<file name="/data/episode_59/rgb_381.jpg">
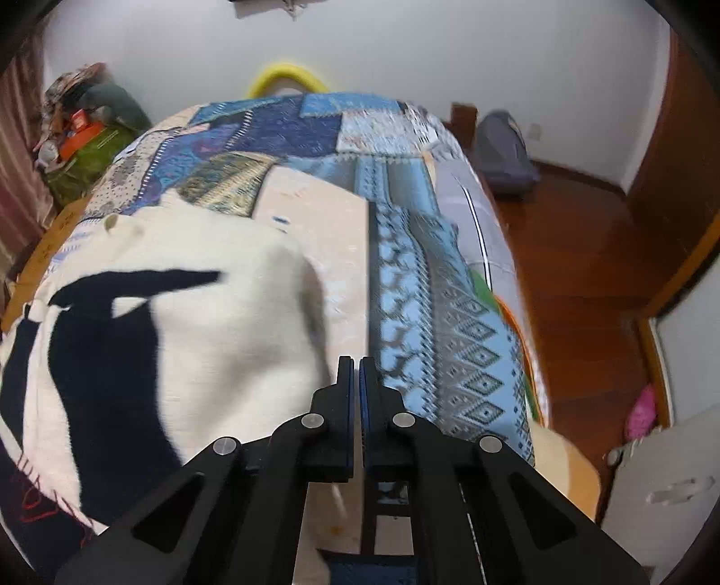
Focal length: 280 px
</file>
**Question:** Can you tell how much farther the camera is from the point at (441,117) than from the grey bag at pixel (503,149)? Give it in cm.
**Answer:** In this image, the point at (441,117) is behind the grey bag at pixel (503,149) by roughly 17.7 centimeters.

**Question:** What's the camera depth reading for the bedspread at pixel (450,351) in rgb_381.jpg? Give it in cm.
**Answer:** The range from the camera to the bedspread at pixel (450,351) in rgb_381.jpg is 13.5 centimeters.

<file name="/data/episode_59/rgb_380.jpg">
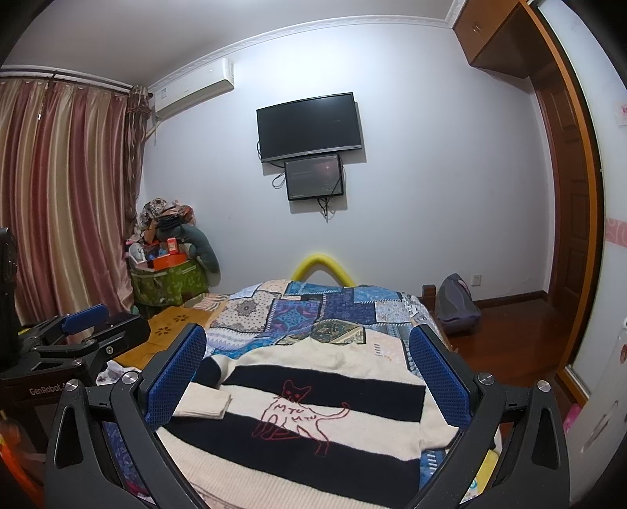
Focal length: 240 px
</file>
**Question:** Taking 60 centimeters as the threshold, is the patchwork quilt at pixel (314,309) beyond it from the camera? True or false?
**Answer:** True.

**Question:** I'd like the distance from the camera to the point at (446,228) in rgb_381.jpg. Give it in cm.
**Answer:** The estimated depth of the point at (446,228) in rgb_381.jpg from the camera is 22.6 centimeters.

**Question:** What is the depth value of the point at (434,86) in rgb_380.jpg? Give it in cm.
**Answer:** The camera is separated from the point at (434,86) in rgb_380.jpg by 130.4 centimeters.

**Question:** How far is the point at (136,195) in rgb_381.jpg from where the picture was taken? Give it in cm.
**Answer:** The range from the camera to the point at (136,195) in rgb_381.jpg is 40.6 centimeters.

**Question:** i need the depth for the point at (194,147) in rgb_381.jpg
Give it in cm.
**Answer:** The point at (194,147) in rgb_381.jpg lies at roughly 43.4 centimeters from the camera.

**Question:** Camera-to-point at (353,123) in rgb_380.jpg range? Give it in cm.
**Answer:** In camera coordinates, the point at (353,123) in rgb_380.jpg has a depth of 147.1 centimeters.

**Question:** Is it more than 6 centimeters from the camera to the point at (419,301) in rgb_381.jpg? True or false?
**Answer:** True.

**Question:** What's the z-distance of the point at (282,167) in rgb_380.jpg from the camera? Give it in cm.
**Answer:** The point at (282,167) in rgb_380.jpg appears at a camera distance of 171.8 centimeters.

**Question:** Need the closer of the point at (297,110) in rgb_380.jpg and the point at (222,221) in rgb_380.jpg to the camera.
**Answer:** In the depth comparison of the point at (297,110) in rgb_380.jpg and the point at (222,221) in rgb_380.jpg, the closer one is the point at (297,110) in rgb_380.jpg.

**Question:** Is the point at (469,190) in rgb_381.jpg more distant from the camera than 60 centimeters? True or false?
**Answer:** False.

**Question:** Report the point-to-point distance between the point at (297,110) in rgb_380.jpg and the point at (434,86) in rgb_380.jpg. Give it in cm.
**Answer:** Straight-line distance, the point at (297,110) in rgb_380.jpg to the point at (434,86) in rgb_380.jpg: 108.8 centimeters.

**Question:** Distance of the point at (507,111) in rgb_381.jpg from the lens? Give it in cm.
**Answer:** Seen from the camera, the point at (507,111) in rgb_381.jpg lies at a depth of 99.8 centimeters.

